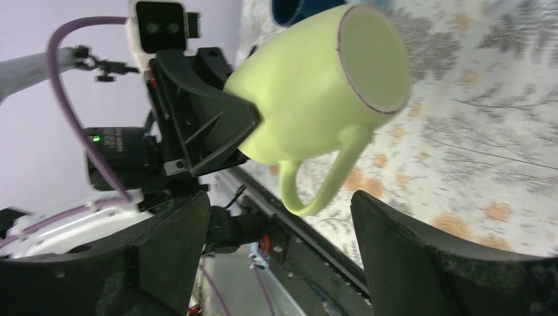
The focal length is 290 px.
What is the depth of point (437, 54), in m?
0.31
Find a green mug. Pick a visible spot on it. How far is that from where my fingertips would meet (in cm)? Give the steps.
Where the fingertips would meet: at (280, 196), depth ≈ 14.9 cm
Green mug: at (324, 79), depth ≈ 13.4 cm
Forward = object depth − fingertip depth = 13.4 − 14.9 = -1.5 cm
Right of the fingertips ≈ 2.1 cm
Down from the fingertips ≈ -5.7 cm
Distance = √(forward² + right² + down²) = √((-1.5)² + 2.1² + (-5.7)²) = 6.3 cm
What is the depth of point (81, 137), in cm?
24.5
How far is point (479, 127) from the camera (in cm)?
27.5
